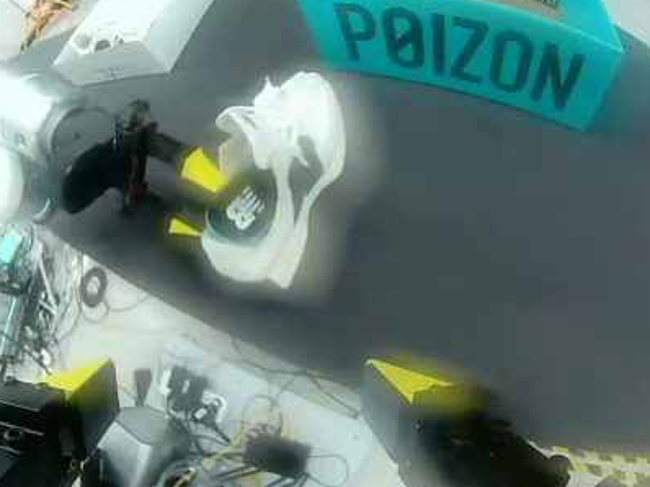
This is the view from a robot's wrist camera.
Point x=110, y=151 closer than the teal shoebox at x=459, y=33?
Yes.
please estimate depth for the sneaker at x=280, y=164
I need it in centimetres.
Approx. 33.7 cm.
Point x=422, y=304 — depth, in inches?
Approx. 14.4 in.
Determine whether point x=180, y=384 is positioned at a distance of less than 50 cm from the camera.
No.
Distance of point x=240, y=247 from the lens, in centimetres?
Approx. 32.6 cm.
